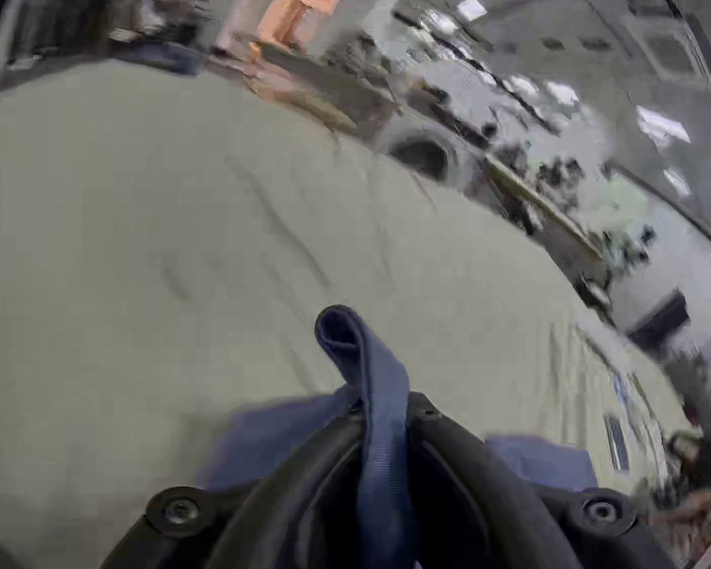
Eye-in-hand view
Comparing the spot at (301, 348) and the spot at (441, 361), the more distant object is the spot at (441, 361).
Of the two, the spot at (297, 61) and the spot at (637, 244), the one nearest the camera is the spot at (297, 61).
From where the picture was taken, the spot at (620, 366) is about 24.9 inches away.
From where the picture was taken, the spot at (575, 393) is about 17.8 inches away.
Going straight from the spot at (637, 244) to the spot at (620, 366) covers 147.2 inches.
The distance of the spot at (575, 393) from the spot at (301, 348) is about 22.0 inches.
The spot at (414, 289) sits 17.6 inches from the camera.
